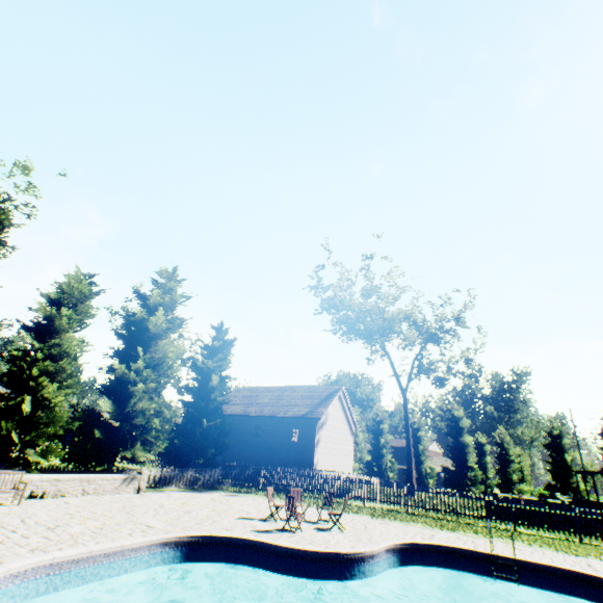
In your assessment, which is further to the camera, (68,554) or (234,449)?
(234,449)

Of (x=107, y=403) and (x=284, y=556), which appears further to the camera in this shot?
(x=107, y=403)

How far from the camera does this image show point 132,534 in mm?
9844

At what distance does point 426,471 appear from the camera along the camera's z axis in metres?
44.7

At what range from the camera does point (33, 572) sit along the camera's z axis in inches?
288

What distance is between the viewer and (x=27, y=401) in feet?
49.3

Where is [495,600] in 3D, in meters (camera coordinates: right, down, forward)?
(6.32, 9.76, 10.70)

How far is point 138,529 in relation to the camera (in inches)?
411

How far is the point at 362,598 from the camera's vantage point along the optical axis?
9.73 meters

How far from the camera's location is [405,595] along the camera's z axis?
1110 centimetres

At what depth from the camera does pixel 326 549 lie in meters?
9.88

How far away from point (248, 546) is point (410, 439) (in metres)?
23.0

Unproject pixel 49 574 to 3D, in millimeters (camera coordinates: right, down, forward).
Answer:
(-5470, 5988, 7535)

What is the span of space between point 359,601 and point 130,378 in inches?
643

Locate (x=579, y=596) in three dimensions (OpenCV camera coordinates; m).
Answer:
(8.35, 8.88, 9.77)

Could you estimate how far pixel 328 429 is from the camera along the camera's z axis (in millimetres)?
36915

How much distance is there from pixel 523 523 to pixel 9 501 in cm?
2243

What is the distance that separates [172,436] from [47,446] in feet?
23.0

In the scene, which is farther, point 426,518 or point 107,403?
point 107,403

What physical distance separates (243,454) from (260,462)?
2.49 m

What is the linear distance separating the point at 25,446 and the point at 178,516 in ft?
25.1

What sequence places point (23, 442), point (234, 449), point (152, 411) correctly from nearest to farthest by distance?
point (23, 442)
point (152, 411)
point (234, 449)

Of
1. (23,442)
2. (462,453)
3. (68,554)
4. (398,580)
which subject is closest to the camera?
(68,554)
